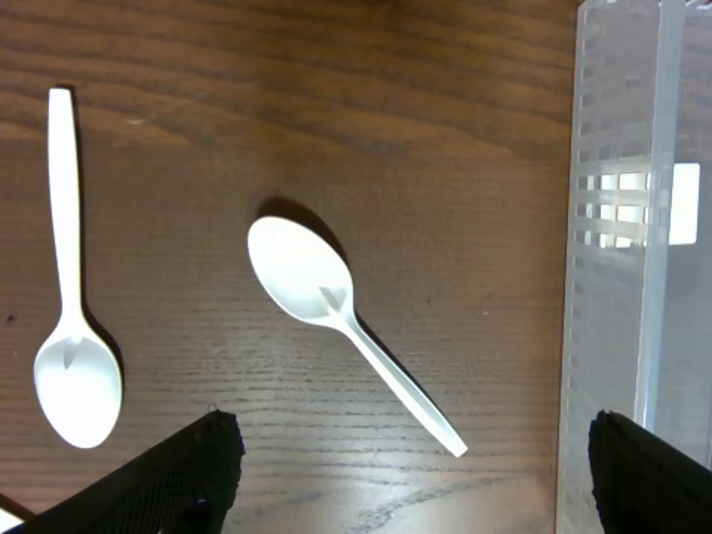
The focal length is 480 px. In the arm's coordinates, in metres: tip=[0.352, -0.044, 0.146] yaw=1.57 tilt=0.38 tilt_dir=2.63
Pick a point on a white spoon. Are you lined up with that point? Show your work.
White spoon: at (303, 272)
Spot straight below the gripper: (350, 299)
Gap right in the picture ≈ -0.023 m
Gap up in the picture ≈ 0.015 m
Picture right, in the arm's axes = (cos(yaw), sin(yaw)) = (cos(1.57), sin(1.57)) = (0.001, 1.000)
Picture up, in the arm's axes = (-sin(yaw), cos(yaw)) = (-1.000, 0.001)
Move = gap right * picture right + gap up * picture up = -0.023 * (0.001, 1.000) + 0.015 * (-1.000, 0.001) = (-0.015, -0.023) m
Goal = tip + move = (0.352, -0.044) + (-0.015, -0.023) = (0.337, -0.067) m
Distance to move = sqrt((-0.015)^2 + (-0.023)^2) = 0.027 m
Lined up (within 0.02 m)? 0.027 >= 0.02, so no
